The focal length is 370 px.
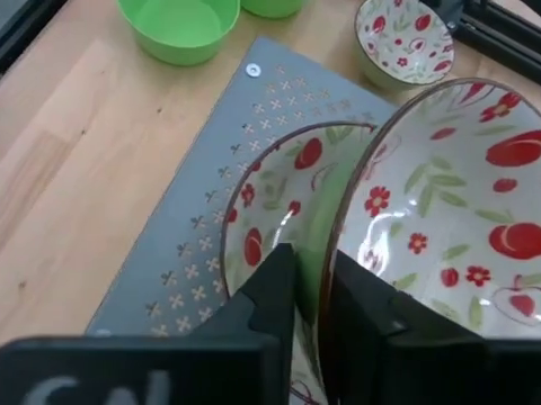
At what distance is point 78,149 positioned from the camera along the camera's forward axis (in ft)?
1.216

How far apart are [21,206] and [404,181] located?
0.344 metres

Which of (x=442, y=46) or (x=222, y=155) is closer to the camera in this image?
(x=222, y=155)

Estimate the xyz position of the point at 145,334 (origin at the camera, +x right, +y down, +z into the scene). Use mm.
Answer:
(-64, 68, 185)

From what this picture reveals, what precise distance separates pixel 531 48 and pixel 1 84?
686 mm

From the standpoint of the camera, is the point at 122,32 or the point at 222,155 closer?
the point at 222,155

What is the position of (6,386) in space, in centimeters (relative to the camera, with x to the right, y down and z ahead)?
(-2.6, 1.8, 3.6)

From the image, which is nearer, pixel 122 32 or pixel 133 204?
pixel 133 204

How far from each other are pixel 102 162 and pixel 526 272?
1.189 ft

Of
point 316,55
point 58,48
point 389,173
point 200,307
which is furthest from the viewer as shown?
point 316,55

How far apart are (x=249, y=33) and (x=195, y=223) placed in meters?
0.335

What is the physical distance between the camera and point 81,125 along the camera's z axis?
1.248 feet

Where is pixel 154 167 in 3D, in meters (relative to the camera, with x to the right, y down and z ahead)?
(-0.122, -0.038, 0.387)

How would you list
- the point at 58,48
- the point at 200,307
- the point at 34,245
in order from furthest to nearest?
1. the point at 58,48
2. the point at 34,245
3. the point at 200,307

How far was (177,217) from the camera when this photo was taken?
0.210m

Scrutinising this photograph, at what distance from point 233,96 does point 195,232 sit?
0.294 feet

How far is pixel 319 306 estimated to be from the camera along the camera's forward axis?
0.081 m

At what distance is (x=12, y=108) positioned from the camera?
1.205 feet

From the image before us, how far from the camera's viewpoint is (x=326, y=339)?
82mm

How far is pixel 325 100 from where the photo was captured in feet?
0.798

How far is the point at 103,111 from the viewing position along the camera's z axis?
0.393 metres

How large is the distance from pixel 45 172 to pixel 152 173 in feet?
0.330

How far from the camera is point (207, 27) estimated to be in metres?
0.433
